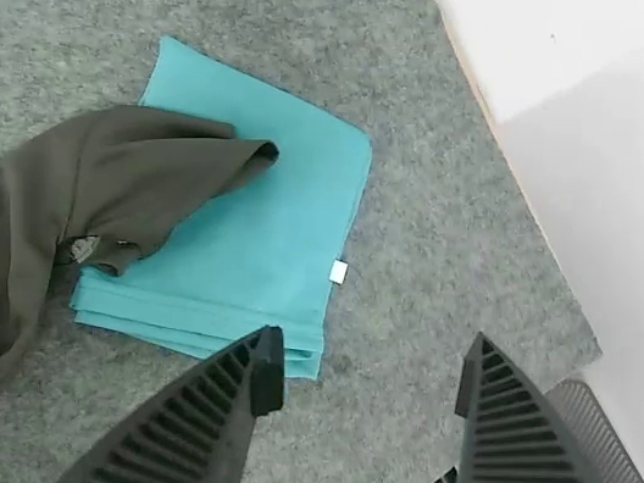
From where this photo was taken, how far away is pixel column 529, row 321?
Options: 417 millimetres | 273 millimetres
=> 417 millimetres
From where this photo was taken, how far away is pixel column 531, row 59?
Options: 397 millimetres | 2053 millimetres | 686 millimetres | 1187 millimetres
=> 397 millimetres
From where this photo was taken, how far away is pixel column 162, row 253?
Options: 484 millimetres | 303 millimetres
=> 303 millimetres
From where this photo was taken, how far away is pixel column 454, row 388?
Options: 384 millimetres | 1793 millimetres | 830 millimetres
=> 384 millimetres
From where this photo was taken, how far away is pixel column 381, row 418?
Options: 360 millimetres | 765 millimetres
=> 360 millimetres
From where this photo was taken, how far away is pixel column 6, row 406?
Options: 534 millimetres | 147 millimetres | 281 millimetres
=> 281 millimetres
